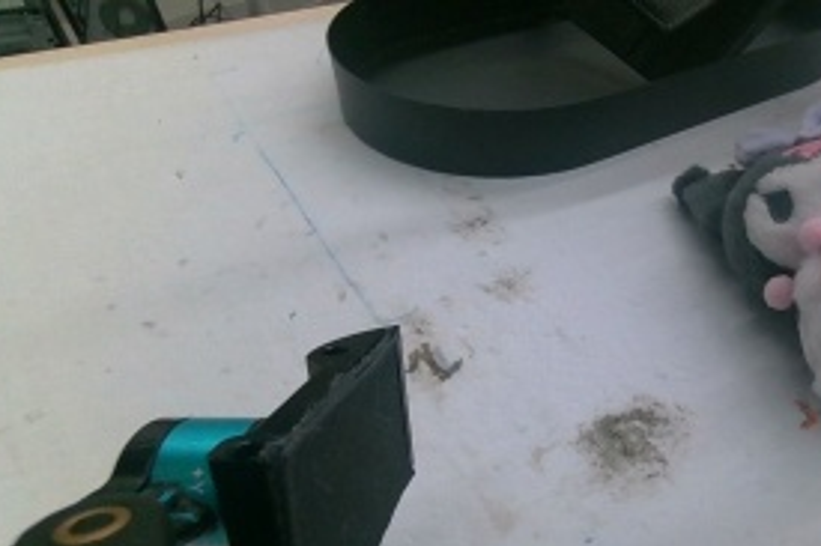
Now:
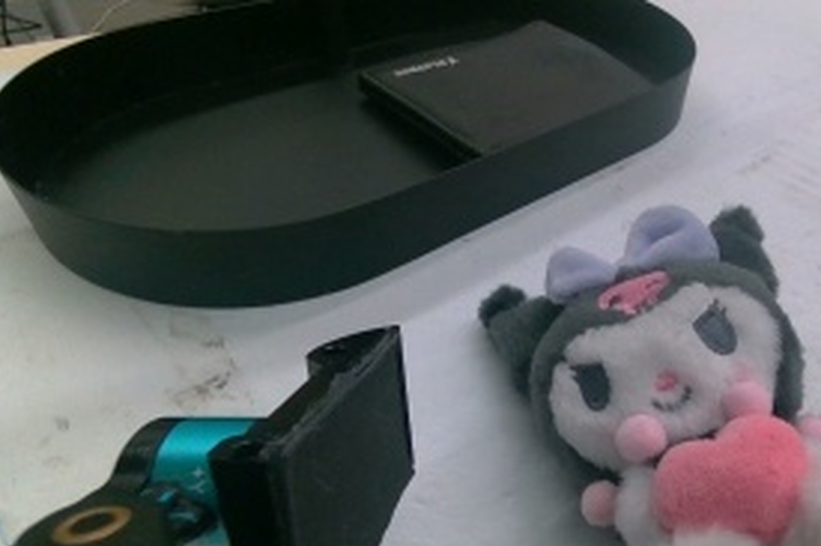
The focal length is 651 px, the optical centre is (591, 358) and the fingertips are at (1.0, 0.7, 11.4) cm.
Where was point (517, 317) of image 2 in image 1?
[708, 183]
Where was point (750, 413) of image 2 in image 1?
out of view
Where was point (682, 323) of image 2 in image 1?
out of view
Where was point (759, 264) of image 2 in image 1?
out of view
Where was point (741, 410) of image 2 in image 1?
out of view
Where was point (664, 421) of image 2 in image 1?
out of view
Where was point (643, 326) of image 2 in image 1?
[820, 163]
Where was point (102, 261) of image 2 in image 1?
[396, 135]
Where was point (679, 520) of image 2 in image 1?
out of view
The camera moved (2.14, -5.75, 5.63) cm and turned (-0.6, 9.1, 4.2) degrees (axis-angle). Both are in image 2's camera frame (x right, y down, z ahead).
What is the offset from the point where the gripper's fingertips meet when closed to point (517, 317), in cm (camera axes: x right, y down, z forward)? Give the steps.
Match in image 1: (708, 183)
Lens distortion: small
Corrected for the turn = (708, 183) rotated by (0.6, -9.1, -4.2) degrees = (590, 174)
Disparity in y = 174 - 317 = -143 px
Pixels from centre = 174 - 358 = -184 px
Depth = (focal length * move down - pixels from centre * move ahead) / disparity = (651 * (-5.75) - (-184) * 5.63) / (-143) = (-3743.25 - (-1035.92)) / (-143) = -2707.33 / (-143) = 18.9 cm
Right of the camera = (x - centre x) * depth / focal length = (517 - 591) * 18.9 / 651 = -2.1 cm
Down from the camera = (y - centre y) * depth / focal length = (317 - 358) * 18.9 / 651 = -1.2 cm
Offset = (right, down, depth) - fingertips = (-2.1, -1.2, 18.9) - (1.0, 0.7, 11.4) = (-3.1, -1.9, 7.5) cm
Between the fingers? no
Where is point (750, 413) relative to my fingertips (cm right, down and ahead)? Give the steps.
Match in image 1: out of view, so can't triangulate
Depth by eye: about 13.1 cm
Right of the camera = (x - centre x) * depth / focal length = (750 - 591) * 13.1 / 651 = 3.2 cm
Down from the camera = (y - centre y) * depth / focal length = (413 - 358) * 13.1 / 651 = 1.1 cm
Offset = (right, down, depth) - fingertips = (3.2, 1.1, 13.1) - (1.0, 0.7, 11.4) = (2.2, 0.4, 1.7) cm
Between the fingers? no
